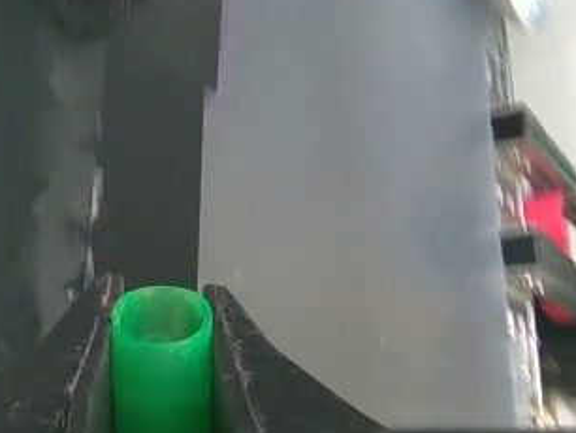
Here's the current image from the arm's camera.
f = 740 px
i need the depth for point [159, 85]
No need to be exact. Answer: 28 cm.
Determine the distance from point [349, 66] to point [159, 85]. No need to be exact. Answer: 17 cm.
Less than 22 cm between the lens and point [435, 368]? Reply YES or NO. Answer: NO.
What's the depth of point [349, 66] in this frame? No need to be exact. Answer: 42 cm.
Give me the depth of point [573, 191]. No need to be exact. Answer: 75 cm.
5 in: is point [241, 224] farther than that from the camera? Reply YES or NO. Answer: YES.
